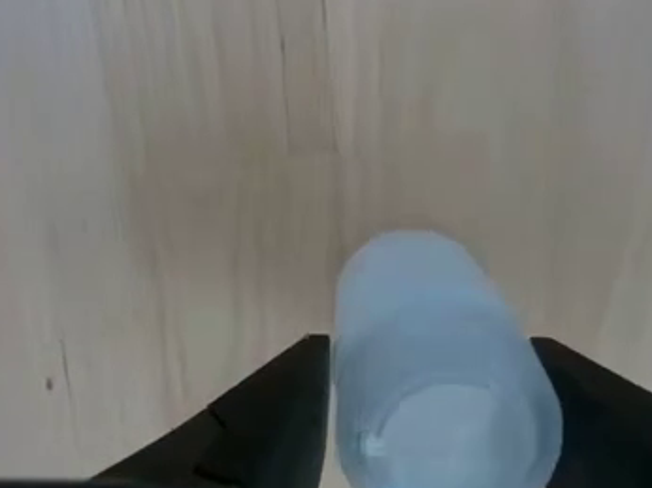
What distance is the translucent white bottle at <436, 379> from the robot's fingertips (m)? The translucent white bottle at <436, 379> lies roughly 0.03 m from the fingertips.
